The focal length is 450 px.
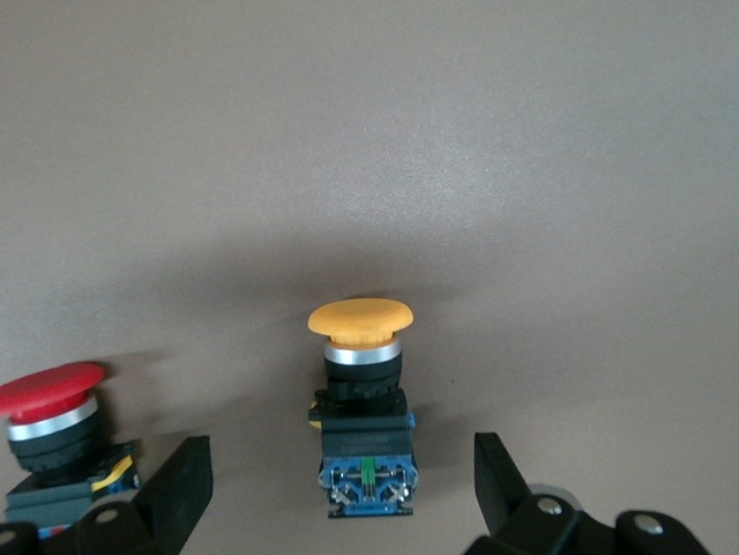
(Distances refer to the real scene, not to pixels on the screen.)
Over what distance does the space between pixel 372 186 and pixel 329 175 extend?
0.02m

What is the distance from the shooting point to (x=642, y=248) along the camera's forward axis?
0.19 m

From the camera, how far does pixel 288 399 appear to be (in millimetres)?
192

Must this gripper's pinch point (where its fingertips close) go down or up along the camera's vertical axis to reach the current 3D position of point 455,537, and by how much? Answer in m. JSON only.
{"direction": "down", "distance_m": 0.057}

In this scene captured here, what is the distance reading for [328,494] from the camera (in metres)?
0.17

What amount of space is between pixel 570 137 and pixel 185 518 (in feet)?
0.64

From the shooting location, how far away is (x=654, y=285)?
7.46 inches

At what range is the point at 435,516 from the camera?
0.20 meters

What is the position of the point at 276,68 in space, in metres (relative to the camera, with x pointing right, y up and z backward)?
(-0.038, 0.083, -0.176)

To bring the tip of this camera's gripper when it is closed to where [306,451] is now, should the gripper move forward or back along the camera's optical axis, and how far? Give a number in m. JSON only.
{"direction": "forward", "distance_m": 0.031}

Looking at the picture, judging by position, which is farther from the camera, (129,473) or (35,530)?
(129,473)

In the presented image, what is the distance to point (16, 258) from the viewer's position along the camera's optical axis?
0.597ft

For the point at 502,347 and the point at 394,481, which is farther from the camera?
the point at 502,347

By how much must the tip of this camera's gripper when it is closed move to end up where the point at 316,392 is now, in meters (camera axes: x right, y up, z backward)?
(-0.012, 0.013, -0.022)

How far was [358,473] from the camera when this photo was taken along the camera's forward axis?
6.65 inches

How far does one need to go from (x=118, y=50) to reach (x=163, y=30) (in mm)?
19

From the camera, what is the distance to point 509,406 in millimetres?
194

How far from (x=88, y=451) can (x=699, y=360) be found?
257mm

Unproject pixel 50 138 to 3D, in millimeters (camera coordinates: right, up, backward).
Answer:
(-129, 56, -177)

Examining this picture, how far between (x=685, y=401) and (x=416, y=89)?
0.585ft

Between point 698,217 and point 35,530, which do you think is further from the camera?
point 698,217

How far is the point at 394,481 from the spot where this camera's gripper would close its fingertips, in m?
0.03

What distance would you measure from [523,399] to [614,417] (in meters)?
0.04

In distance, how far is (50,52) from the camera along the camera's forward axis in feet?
0.57

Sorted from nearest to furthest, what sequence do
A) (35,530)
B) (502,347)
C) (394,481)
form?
(35,530) < (394,481) < (502,347)

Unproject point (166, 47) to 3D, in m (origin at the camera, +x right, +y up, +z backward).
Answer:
(-0.081, 0.091, -0.174)

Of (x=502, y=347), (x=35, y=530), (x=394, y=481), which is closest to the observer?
(x=35, y=530)
